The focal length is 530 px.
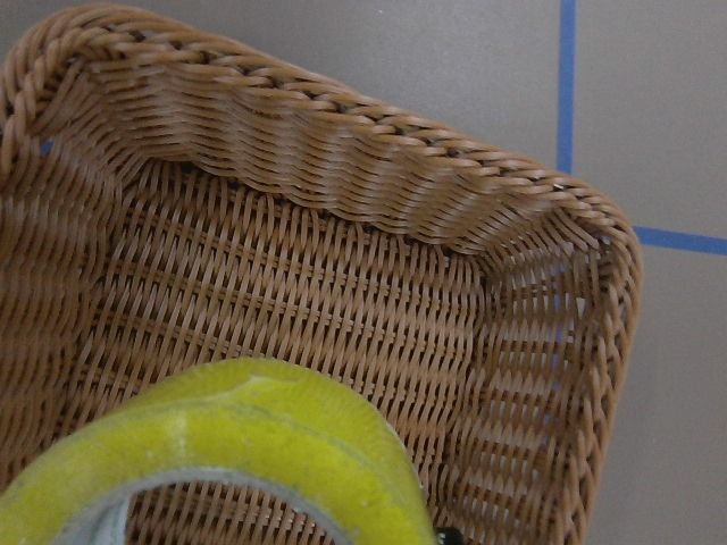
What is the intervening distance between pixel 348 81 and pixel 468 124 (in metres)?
0.07

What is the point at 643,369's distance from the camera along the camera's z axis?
0.993 feet

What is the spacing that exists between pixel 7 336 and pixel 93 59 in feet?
0.34

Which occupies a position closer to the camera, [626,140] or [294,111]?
[294,111]

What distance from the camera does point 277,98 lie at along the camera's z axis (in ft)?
0.61

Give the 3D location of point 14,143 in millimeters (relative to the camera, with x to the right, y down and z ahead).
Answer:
(-110, -41, 165)

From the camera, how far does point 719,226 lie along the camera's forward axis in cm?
32.0

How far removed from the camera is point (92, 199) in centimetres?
21.4

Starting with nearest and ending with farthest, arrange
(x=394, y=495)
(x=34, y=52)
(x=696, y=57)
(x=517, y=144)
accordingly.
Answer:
1. (x=394, y=495)
2. (x=34, y=52)
3. (x=517, y=144)
4. (x=696, y=57)

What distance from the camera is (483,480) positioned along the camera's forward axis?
0.784 ft

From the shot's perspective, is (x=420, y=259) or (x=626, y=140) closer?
(x=420, y=259)

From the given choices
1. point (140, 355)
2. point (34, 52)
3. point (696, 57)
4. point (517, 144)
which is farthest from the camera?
point (696, 57)

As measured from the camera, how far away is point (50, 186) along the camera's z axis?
0.620 ft

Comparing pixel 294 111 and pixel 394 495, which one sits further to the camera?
pixel 294 111

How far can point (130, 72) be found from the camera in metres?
0.18

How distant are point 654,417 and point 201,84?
0.29 meters

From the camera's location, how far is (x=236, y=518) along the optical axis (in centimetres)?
23.4

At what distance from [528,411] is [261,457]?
167 mm

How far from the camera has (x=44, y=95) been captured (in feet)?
0.56

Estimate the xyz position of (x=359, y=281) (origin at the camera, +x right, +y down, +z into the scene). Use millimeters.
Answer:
(-2, 3, 251)

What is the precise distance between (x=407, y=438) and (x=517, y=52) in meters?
0.21

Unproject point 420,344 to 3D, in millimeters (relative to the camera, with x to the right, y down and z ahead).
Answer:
(28, 34, 257)

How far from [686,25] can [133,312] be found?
352 mm
